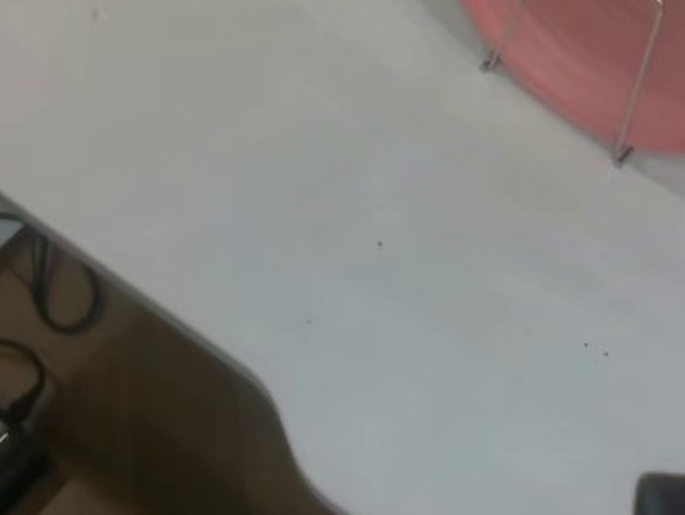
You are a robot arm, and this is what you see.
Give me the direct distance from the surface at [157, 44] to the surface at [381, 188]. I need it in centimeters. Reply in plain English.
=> The direct distance between the surface at [157, 44] and the surface at [381, 188] works out to 13.8 cm.
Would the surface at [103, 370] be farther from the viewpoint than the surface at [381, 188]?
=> yes
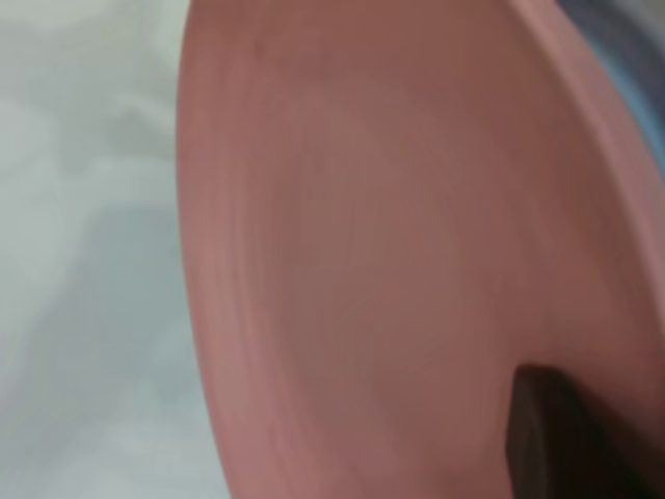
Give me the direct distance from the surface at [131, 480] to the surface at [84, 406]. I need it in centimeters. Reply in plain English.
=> The direct distance between the surface at [131, 480] and the surface at [84, 406] works out to 5.5 cm.
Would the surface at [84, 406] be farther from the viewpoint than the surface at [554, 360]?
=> yes
